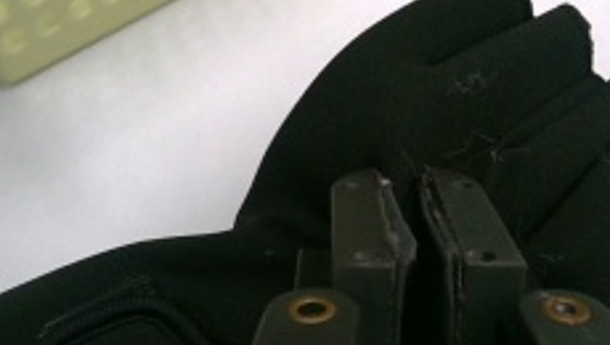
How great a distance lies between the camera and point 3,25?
0.775 feet

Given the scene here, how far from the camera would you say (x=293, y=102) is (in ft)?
0.82

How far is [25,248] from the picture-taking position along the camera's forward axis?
216 millimetres

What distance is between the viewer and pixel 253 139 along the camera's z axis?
24.0 cm

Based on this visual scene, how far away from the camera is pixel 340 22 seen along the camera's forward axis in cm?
27.6

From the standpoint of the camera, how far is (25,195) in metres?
0.23

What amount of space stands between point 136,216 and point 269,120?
0.07 m

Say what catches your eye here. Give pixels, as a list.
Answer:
- black glove (534, 118)

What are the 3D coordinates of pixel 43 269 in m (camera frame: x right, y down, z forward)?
(-0.092, 0.035, 0.212)

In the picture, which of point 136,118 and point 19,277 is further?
point 136,118

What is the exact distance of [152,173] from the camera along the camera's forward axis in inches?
9.15

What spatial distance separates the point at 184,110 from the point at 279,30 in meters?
0.06

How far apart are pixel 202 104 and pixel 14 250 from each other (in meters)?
0.09

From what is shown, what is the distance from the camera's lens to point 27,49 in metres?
0.25

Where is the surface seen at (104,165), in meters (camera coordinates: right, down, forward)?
(-0.078, -0.002, 0.235)

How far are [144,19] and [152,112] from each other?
5.7cm

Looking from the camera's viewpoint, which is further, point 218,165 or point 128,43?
point 128,43
